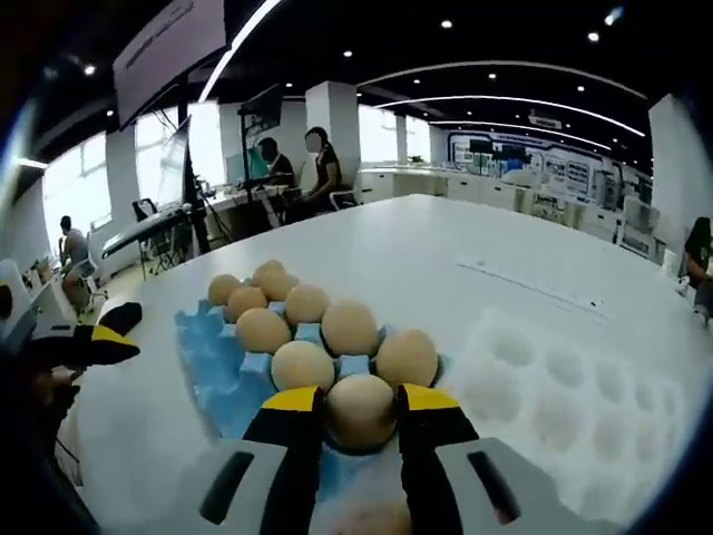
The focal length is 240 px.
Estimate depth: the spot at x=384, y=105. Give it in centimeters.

482.4 cm.

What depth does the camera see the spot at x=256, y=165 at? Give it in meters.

1.460 m.

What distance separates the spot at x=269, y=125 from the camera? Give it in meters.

1.324 m.

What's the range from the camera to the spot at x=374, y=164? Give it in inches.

213.5 in.

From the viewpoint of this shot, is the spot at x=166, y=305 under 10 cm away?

No.

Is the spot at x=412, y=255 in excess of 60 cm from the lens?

No.

